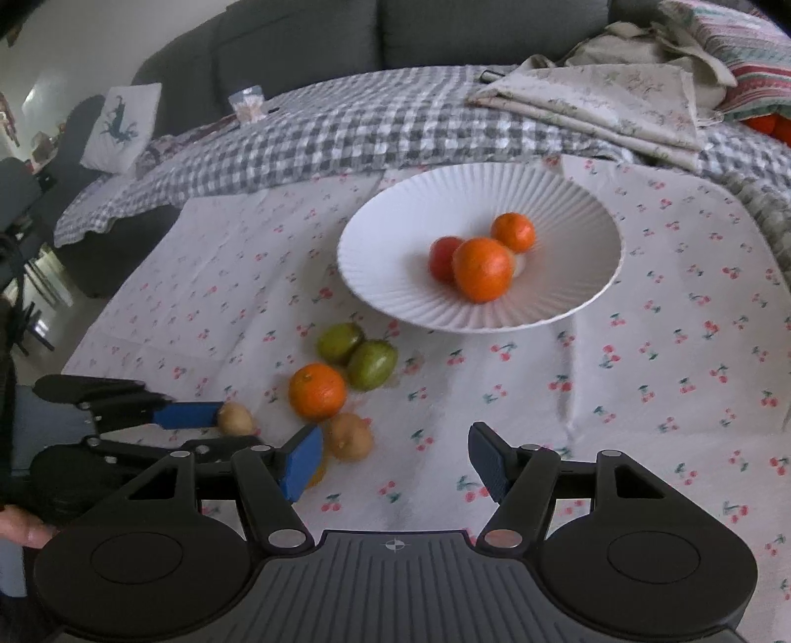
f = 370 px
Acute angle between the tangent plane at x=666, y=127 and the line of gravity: 79°
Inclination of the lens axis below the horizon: 46°
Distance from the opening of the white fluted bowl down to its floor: 3.4 centimetres
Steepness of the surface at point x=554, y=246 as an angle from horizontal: 23°
